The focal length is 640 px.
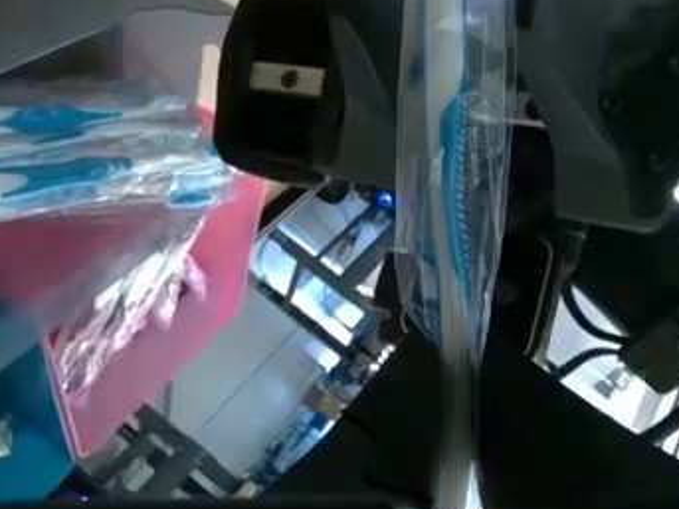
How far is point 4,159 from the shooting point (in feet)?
0.90

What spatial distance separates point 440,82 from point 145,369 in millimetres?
534

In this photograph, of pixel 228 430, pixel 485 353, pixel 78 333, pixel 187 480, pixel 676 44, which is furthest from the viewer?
pixel 228 430

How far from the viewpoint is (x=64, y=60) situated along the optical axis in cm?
32.8

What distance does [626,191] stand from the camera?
157mm

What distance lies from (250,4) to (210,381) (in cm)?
410.1

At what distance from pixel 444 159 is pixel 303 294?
12.483ft

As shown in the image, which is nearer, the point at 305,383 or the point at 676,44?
the point at 676,44

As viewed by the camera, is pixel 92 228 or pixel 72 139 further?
pixel 92 228

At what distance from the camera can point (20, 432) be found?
52.4 cm

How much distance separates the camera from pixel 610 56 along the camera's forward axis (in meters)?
0.15

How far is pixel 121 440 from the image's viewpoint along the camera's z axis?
10.593 feet

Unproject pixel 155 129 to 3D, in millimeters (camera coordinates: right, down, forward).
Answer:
(-89, -61, 327)

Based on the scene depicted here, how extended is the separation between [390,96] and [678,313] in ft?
0.51

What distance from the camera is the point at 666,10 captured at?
15.1cm

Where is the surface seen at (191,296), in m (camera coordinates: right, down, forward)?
(-0.134, 0.038, 0.610)

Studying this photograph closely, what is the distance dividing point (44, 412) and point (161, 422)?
2807mm

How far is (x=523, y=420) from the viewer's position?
72mm

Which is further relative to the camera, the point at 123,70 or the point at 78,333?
the point at 78,333

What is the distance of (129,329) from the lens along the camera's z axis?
53.7cm

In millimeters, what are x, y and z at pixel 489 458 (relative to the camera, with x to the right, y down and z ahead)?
(20, 27, 83)

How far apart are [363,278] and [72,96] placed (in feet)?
10.92

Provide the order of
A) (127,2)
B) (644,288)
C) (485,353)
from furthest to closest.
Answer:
1. (127,2)
2. (644,288)
3. (485,353)
